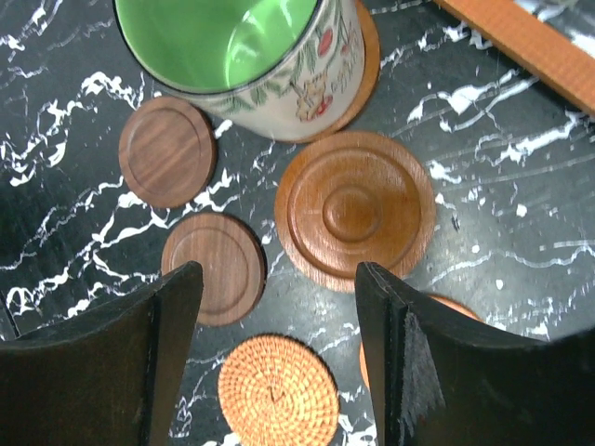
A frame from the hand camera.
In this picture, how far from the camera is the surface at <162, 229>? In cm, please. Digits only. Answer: 30.5
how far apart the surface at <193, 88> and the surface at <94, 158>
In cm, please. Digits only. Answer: 21.4
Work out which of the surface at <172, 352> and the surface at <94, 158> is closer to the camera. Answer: surface at <172, 352>
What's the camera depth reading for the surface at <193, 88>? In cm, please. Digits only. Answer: 15.5
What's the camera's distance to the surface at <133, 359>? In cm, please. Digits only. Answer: 8.3
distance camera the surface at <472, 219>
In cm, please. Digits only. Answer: 23.6
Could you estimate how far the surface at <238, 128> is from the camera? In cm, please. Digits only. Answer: 28.0
